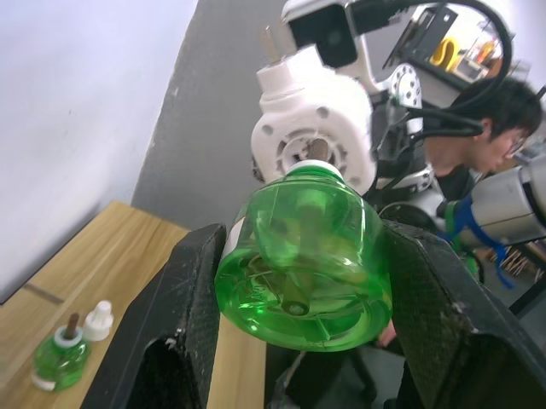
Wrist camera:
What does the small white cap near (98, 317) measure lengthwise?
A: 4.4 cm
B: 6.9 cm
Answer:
A: 4.4 cm
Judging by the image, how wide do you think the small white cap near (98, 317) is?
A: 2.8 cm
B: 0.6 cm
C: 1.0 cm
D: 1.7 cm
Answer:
A: 2.8 cm
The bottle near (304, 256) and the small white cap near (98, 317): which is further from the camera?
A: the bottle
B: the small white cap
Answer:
B: the small white cap
